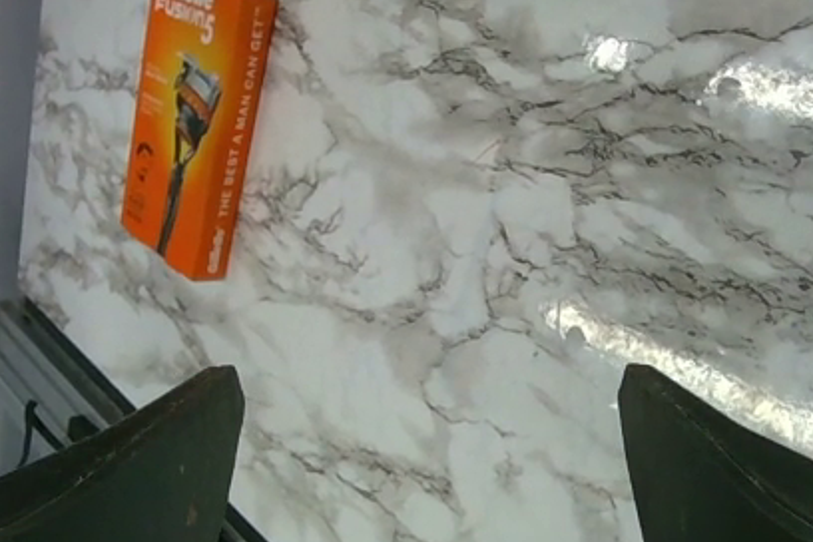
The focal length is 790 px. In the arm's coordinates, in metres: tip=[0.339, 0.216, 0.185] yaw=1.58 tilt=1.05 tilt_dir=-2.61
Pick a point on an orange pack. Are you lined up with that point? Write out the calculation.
Orange pack: pixel (208, 36)
Going straight down, the gripper lands at: (759, 326)
Error right in the image ≈ -0.307 m
Error up in the image ≈ 0.158 m
Image right, in the arm's axes = (cos(yaw), sin(yaw)) = (cos(1.58), sin(1.58)) = (-0.009, 1.000)
Image up, in the arm's axes = (-sin(yaw), cos(yaw)) = (-1.000, -0.009)
Move = error right × image right + error up × image up = -0.307 × (-0.009, 1.000) + 0.158 × (-1.000, -0.009) = (-0.155, -0.308) m
New position = tip + move = (0.339, 0.216) + (-0.155, -0.308) = (0.184, -0.092) m
Distance to move = √((-0.155)² + (-0.308)²) = 0.345 m
Lined up (within 0.02 m)? 0.345 ≥ 0.02, so no
